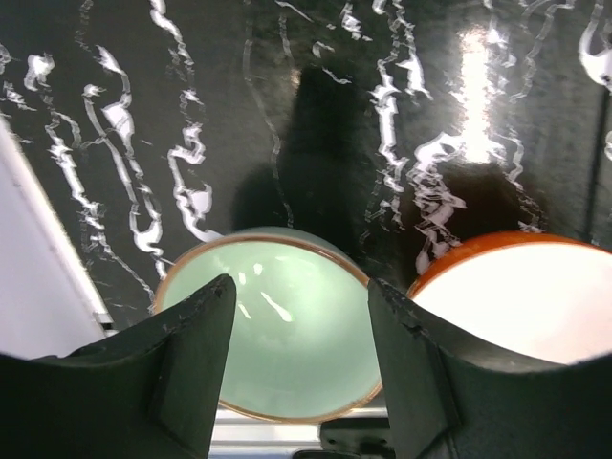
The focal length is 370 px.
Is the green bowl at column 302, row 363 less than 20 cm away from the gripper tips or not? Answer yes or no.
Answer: yes
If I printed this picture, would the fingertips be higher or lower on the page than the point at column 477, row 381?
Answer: higher
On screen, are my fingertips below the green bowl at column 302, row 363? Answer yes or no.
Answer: no
